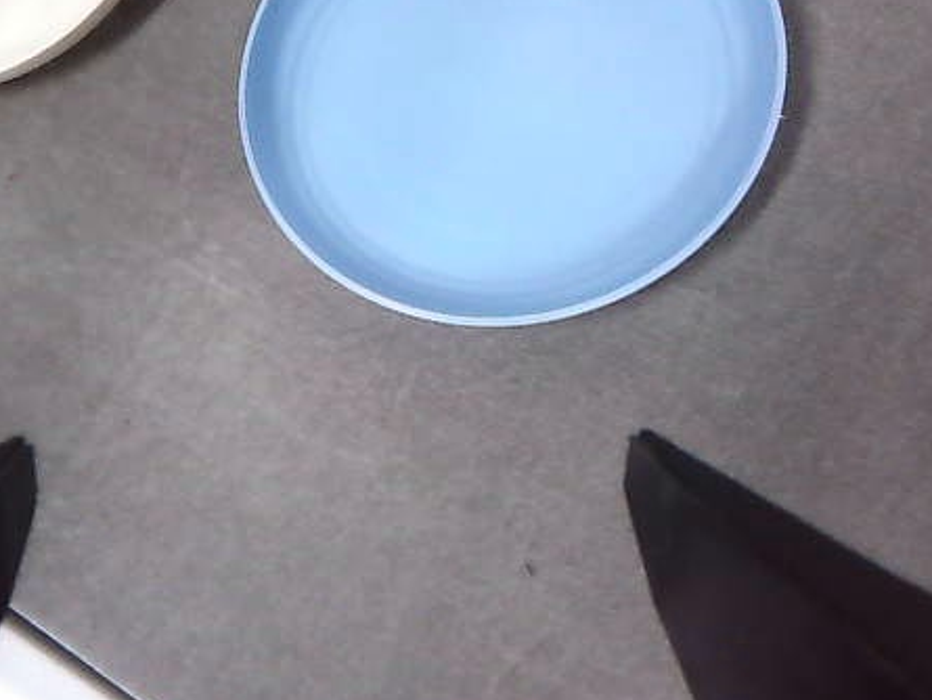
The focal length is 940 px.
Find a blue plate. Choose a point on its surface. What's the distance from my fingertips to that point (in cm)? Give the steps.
Where the fingertips would meet: pixel (338, 465), depth: about 12.3 cm
Blue plate: pixel (518, 76), depth: about 37.0 cm
Ahead = object depth - fingertip depth = 37.0 - 12.3 = 24.7 cm
Right of the fingertips: about 7.2 cm
Down from the fingertips: about -9.3 cm
Distance = sqrt(ahead^2 + right^2 + down^2) = sqrt(24.7^2 + 7.2^2 + (-9.3)^2) = 27.4 cm
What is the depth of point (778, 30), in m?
0.33
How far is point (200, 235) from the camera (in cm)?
38.8
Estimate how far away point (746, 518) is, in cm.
9.6
